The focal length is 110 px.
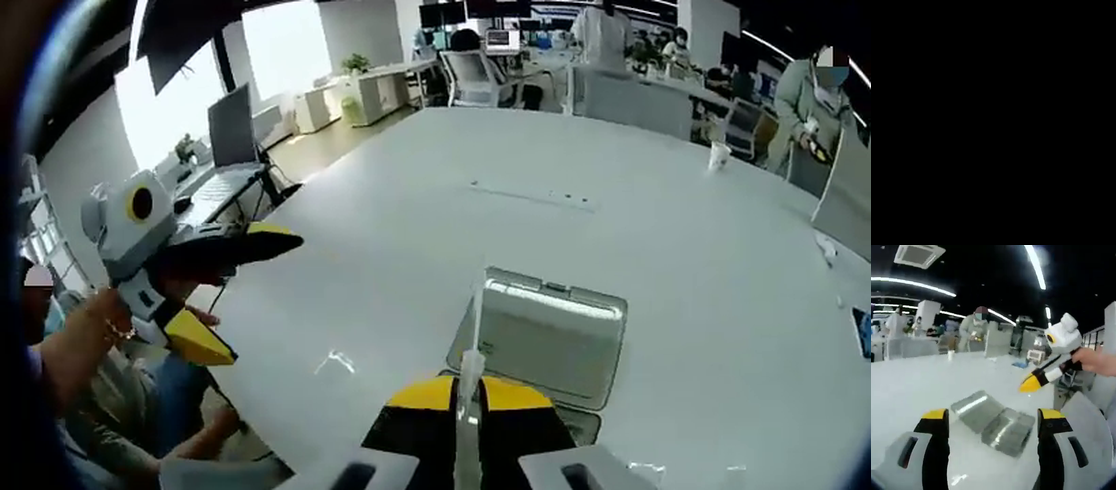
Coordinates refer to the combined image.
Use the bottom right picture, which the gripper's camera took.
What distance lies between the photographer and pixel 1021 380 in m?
0.81

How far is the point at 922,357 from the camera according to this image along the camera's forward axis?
974 mm

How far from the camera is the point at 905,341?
2.575ft

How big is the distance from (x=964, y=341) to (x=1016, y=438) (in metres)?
1.67

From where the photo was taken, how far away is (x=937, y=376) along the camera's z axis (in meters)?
0.63

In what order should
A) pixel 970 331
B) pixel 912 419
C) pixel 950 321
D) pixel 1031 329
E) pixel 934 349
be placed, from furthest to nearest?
1. pixel 1031 329
2. pixel 950 321
3. pixel 970 331
4. pixel 934 349
5. pixel 912 419

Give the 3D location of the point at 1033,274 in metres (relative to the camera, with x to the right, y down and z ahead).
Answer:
(1.031, -2.331, 1.852)

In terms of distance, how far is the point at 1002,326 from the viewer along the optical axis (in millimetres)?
5207

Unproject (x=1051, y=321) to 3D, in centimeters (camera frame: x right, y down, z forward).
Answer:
(305.2, -233.0, 467.1)

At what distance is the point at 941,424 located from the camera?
76 millimetres

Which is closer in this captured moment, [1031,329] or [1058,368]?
[1058,368]

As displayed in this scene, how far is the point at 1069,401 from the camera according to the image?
13.42 inches

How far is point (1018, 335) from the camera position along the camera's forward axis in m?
2.27

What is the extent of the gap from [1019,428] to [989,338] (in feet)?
3.74

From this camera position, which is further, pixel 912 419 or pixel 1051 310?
pixel 1051 310

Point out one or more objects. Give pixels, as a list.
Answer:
- wide white table (890, 398)

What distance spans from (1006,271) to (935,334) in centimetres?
308.5

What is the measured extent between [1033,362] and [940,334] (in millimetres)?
3367
